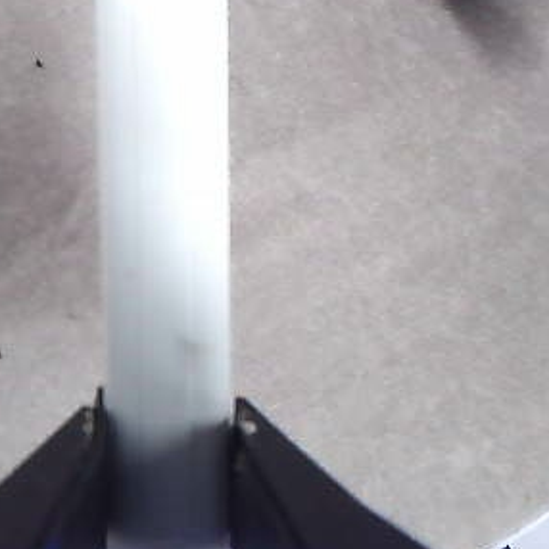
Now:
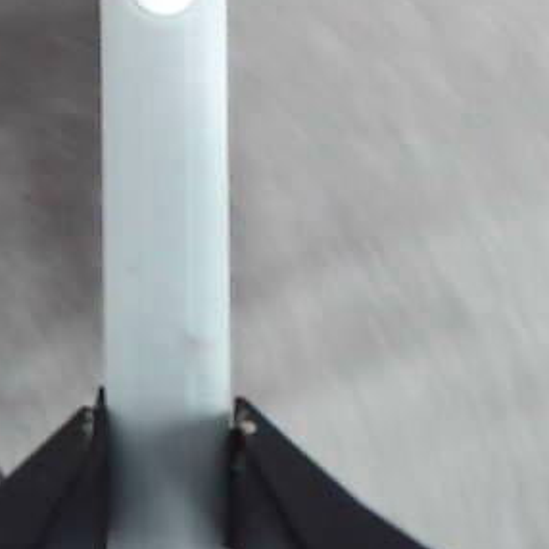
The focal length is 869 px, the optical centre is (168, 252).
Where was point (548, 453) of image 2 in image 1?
[387, 288]
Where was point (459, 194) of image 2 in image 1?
[297, 121]
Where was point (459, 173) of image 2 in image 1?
[294, 107]
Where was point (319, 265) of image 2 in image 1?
hidden
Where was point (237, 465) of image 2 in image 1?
on the gripper
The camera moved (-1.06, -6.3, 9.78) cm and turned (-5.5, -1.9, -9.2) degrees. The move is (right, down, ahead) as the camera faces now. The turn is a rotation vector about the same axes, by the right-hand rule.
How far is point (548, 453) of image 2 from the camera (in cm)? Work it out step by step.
In image 1: (387, 288)
Lens distortion: small
Without the rotation = (387, 288) rotated by (5.5, 1.9, 9.2) degrees = (416, 242)
Disparity in y = 242 - 453 = -211 px
Pixels from centre = 242 - 252 = -10 px
Depth = (focal length * move down - pixels from centre * move ahead) / disparity = (869 * (-6.3) - (-10) * 9.78) / (-211) = (-5474.7 - (-97.8)) / (-211) = -5376.9 / (-211) = 25.5 cm
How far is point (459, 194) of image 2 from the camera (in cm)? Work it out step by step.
In image 1: (297, 121)
Lens distortion: small
Without the rotation = (297, 121) rotated by (5.5, 1.9, 9.2) degrees = (356, 59)
Disparity in y = 59 - 194 = -135 px
Pixels from centre = 59 - 252 = -193 px
Depth = (focal length * move down - pixels from centre * move ahead) / disparity = (869 * (-6.3) - (-193) * 9.78) / (-135) = (-5474.7 - (-1887.54)) / (-135) = -3587.16 / (-135) = 26.6 cm
